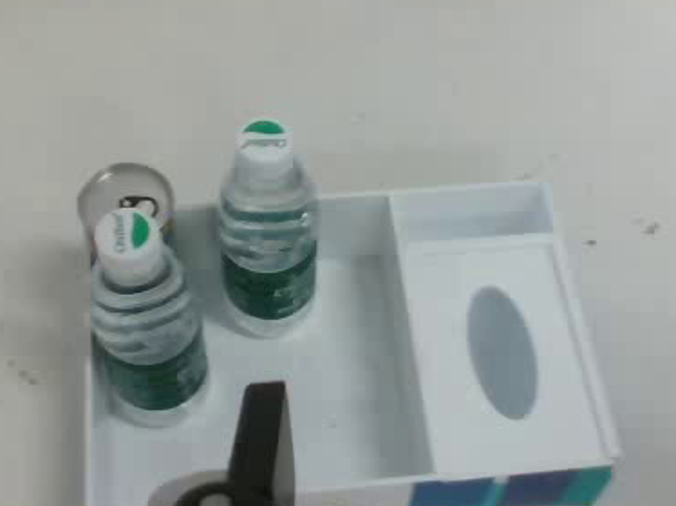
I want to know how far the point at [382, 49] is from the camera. I'd say 34.8 inches.
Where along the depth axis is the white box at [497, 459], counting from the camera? Approximately 24.5 inches.
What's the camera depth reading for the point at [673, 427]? It's 28.3 inches away.
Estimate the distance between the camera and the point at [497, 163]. 32.6 inches or so.
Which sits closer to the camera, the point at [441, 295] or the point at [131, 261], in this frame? The point at [131, 261] is closer to the camera.
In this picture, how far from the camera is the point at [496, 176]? It's roughly 32.3 inches from the lens.
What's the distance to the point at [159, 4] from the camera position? The depth is 35.3 inches.
